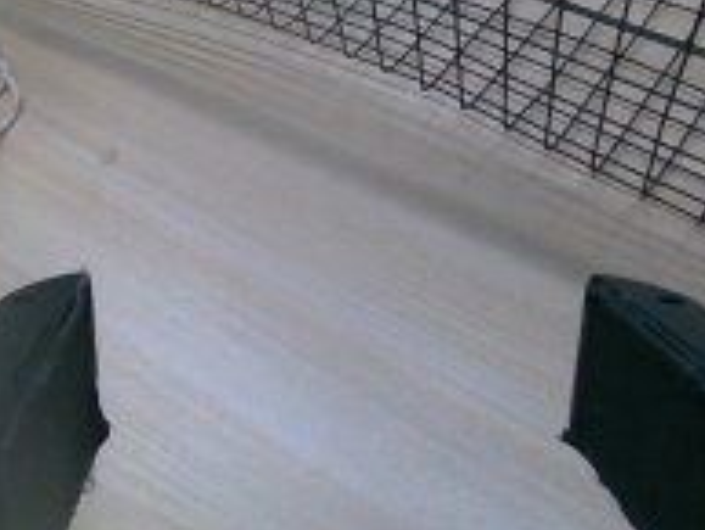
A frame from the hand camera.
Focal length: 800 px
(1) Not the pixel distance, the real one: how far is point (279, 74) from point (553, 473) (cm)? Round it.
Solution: 14 cm
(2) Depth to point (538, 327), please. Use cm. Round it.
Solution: 18 cm
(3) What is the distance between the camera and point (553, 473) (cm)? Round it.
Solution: 16 cm
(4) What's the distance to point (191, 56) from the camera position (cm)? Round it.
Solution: 25 cm
